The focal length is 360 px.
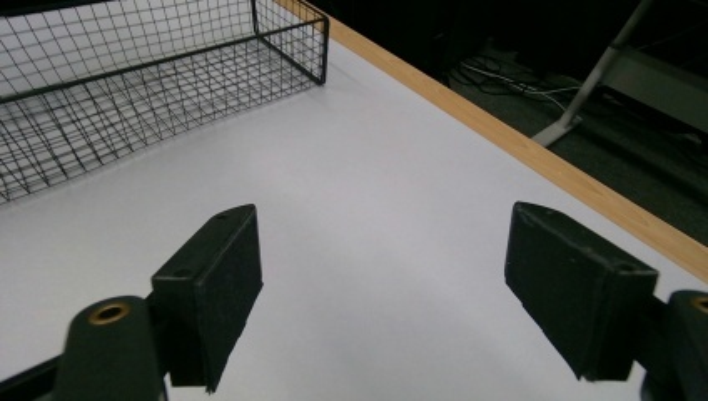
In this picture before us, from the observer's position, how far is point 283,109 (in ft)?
1.27

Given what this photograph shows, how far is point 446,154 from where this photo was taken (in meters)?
0.37

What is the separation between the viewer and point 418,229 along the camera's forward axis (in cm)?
30.3

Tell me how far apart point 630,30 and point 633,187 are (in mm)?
584

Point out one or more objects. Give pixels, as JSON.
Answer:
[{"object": "wire basket", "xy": [126, 76]}]

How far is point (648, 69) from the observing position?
4.325 ft

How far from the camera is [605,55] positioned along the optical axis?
136.1 centimetres

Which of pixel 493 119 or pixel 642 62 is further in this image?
pixel 642 62

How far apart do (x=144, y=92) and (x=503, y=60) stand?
2.00m

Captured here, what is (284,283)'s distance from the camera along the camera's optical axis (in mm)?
257

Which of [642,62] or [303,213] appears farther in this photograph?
[642,62]

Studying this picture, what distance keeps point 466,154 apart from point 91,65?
16.77 inches

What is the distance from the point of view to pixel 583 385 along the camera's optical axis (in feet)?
0.77

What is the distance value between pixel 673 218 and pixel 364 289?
1590 mm

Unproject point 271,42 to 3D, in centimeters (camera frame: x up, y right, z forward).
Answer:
(20.8, -10.8, 47.7)

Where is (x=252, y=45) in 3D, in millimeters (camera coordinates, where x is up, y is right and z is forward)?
(200, -130, 469)

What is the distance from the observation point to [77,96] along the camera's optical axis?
36.6 cm

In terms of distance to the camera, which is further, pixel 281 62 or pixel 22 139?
pixel 281 62
